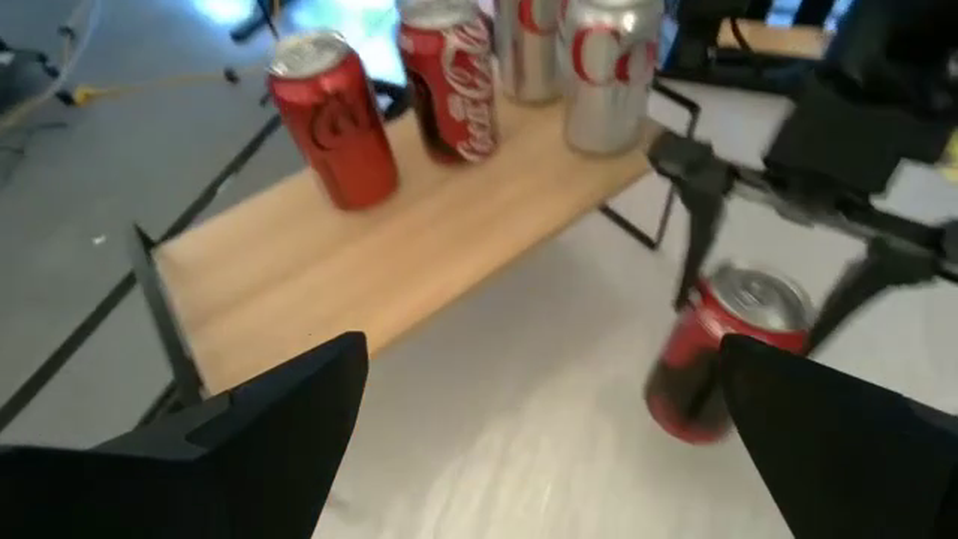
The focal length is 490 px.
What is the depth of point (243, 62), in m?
2.430
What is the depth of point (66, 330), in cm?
160.4
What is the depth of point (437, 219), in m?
0.377
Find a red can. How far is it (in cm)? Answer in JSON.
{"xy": [321, 87], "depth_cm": 29.5}
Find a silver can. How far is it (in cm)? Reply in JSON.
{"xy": [606, 27], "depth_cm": 31.0}
